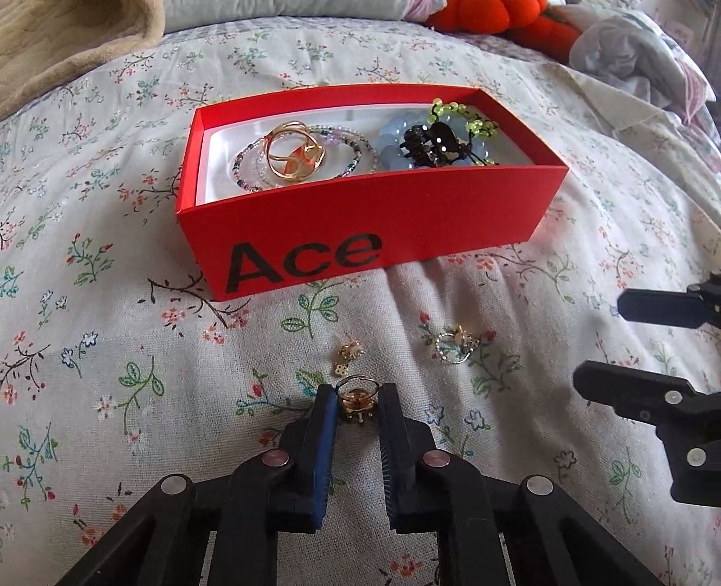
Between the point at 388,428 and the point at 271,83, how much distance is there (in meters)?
0.368

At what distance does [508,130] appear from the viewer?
0.166 metres

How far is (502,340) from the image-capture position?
0.470 ft

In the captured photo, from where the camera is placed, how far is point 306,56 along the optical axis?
31.6cm

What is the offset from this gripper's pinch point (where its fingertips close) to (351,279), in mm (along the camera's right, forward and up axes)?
(-4, 27, 46)

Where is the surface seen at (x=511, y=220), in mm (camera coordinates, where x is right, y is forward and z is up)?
(78, 158, 44)

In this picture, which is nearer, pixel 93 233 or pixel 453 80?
pixel 93 233

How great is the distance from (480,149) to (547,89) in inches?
17.07

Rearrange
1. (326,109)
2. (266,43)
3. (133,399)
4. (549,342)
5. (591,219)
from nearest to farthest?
(133,399) → (549,342) → (326,109) → (591,219) → (266,43)

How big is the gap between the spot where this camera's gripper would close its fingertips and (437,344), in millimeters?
39

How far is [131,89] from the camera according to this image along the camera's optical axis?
0.867 ft

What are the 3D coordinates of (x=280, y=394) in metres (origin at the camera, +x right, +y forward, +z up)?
(-0.032, 0.123, -0.035)

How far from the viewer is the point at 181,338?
12.7 centimetres

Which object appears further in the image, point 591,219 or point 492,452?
point 591,219

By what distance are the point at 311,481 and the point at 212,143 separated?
16.2 centimetres

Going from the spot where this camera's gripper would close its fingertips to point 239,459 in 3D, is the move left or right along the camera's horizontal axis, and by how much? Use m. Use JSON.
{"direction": "left", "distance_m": 0.044}

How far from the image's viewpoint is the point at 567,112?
38.6cm

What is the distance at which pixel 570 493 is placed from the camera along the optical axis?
0.326ft

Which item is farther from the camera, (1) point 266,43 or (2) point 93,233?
(1) point 266,43

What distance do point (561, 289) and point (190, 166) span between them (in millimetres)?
191

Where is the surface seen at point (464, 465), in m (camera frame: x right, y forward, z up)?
(0.026, 0.075, -0.041)

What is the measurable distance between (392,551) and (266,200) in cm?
12.9

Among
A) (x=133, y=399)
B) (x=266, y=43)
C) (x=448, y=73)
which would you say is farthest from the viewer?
(x=448, y=73)

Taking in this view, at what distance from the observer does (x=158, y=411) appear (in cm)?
11.0

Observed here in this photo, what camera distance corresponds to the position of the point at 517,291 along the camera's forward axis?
6.10 inches

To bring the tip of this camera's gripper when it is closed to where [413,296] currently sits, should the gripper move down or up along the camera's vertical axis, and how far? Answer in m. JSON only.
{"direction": "up", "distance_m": 0.038}

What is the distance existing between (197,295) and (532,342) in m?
0.158
